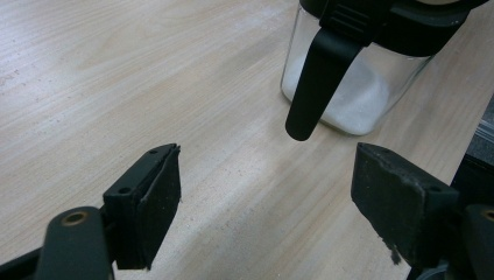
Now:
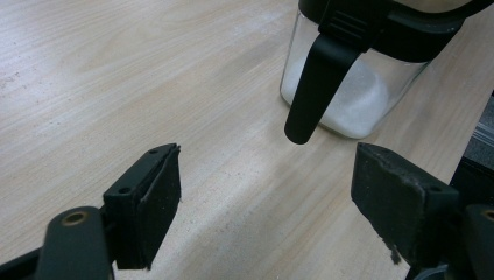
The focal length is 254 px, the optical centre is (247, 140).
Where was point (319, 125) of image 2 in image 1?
[320, 121]
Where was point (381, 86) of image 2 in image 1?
[383, 82]
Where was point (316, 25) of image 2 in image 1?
[317, 19]
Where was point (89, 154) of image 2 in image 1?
[88, 152]
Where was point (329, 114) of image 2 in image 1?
[329, 112]
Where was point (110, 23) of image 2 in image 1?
[109, 20]
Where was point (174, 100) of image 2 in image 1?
[174, 97]
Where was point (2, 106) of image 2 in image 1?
[2, 104]
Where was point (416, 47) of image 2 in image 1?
[419, 41]
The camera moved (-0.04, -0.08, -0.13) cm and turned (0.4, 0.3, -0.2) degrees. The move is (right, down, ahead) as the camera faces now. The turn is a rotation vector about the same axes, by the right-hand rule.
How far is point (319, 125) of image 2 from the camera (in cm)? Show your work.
In image 1: (320, 121)
Lens distortion: small
Corrected for the turn = (320, 121) rotated by (-0.4, -0.3, 0.2) degrees = (319, 123)
Shift in y = 123 − 125 = -2 px, too small to triangulate
Estimated depth ≈ 17.5 cm
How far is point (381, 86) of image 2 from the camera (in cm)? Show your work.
In image 1: (383, 82)
Lens distortion: small
Corrected for the turn = (383, 82) rotated by (-0.4, -0.3, 0.2) degrees = (381, 84)
Shift in y = 84 − 86 = -2 px, too small to triangulate
Estimated depth ≈ 13.3 cm
